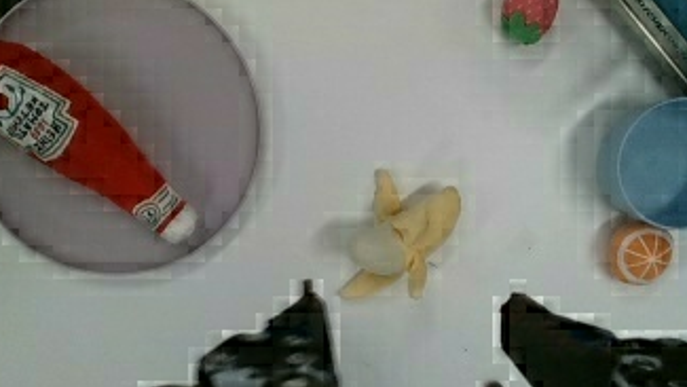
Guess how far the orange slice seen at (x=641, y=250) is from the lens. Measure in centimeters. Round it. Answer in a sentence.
The orange slice seen at (x=641, y=250) appears at a camera distance of 56 cm.
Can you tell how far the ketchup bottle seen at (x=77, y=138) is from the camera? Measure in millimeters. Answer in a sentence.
The distance from the camera to the ketchup bottle seen at (x=77, y=138) is 502 mm.
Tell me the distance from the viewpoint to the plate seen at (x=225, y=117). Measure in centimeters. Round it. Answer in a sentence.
The distance from the camera to the plate seen at (x=225, y=117) is 56 cm.
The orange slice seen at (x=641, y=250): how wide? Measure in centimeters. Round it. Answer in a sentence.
The orange slice seen at (x=641, y=250) is approximately 5 cm in width.
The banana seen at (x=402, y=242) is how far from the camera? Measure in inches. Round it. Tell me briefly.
The banana seen at (x=402, y=242) sits 22 in from the camera.
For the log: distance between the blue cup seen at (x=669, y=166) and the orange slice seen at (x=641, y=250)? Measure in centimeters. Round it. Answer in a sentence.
The actual distance between the blue cup seen at (x=669, y=166) and the orange slice seen at (x=641, y=250) is close to 8 cm.
